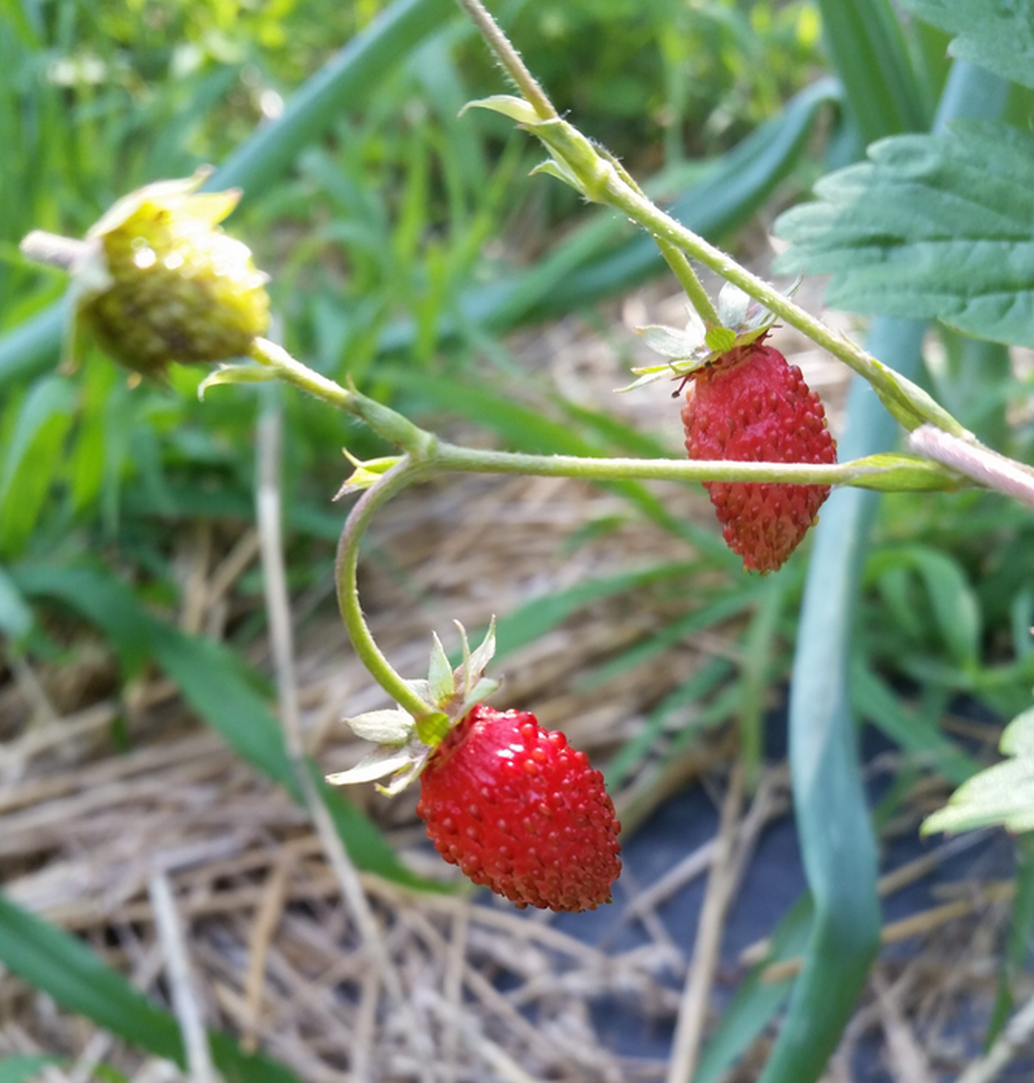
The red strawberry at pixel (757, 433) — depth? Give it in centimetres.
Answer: approx. 12.4 centimetres
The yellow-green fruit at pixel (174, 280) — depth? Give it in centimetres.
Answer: approx. 10.4 centimetres
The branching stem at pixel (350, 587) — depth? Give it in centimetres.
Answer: approx. 11.2 centimetres
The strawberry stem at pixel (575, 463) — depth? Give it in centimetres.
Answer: approx. 10.6 centimetres
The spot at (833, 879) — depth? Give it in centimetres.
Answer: approx. 15.8 centimetres
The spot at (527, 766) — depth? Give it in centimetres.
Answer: approx. 13.0 centimetres
